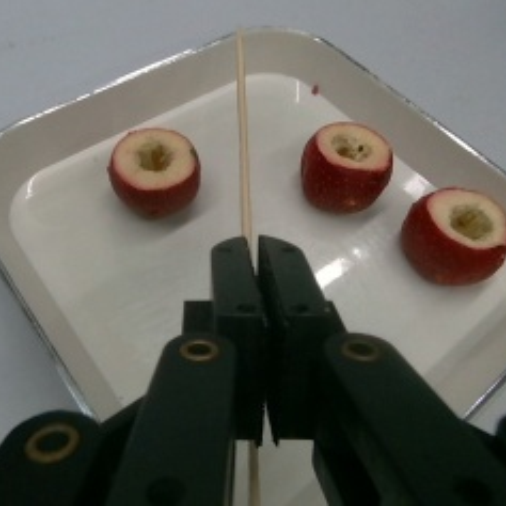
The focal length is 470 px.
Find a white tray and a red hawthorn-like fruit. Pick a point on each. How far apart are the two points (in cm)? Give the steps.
White tray: at (103, 267), depth: about 14.5 cm
Red hawthorn-like fruit: at (455, 233), depth: about 13.6 cm
Gap in the image plane: about 10.6 cm
Depth gap = 14.5 - 13.6 = 0.9 cm
Total distance = sqrt(gap in the image plane^2 + depth gap^2) = sqrt(10.6^2 + 0.9^2) = 10.6 cm
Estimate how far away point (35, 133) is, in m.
0.156
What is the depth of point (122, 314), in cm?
13.7
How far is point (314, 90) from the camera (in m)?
0.195
